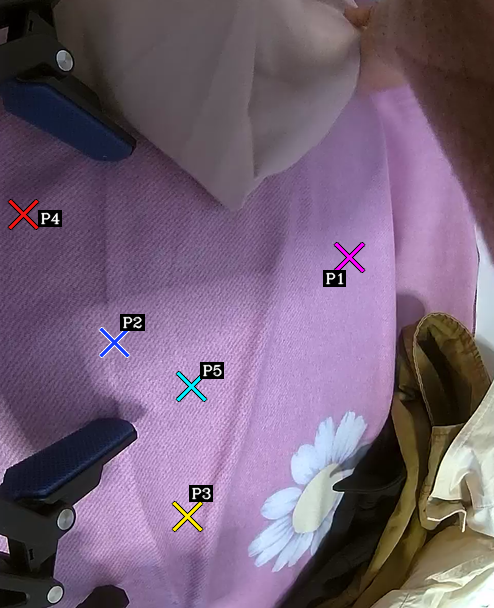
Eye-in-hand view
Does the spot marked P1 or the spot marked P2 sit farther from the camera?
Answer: spot marked P1
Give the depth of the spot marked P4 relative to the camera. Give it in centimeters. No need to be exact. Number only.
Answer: 8
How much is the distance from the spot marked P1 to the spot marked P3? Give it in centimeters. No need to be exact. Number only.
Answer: 18
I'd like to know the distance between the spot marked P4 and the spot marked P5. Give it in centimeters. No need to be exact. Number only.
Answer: 10
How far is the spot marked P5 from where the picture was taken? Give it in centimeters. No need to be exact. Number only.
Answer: 13
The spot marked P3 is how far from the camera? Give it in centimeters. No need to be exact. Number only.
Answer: 13
